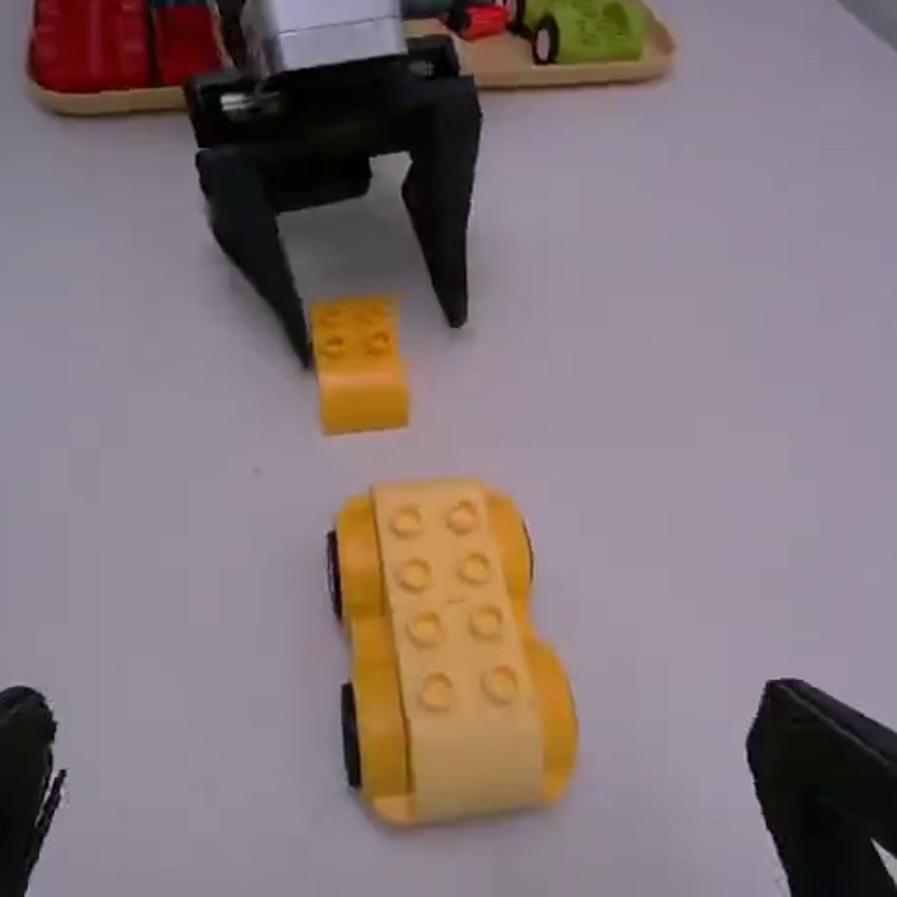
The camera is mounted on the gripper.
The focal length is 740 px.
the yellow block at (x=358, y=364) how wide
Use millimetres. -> It measures about 31 mm.
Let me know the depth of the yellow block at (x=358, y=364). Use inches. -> About 10.5 in.
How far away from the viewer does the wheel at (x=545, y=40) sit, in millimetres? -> The depth is 425 mm.
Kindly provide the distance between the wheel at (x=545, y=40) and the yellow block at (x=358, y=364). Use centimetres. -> My estimate is 28.1 cm.
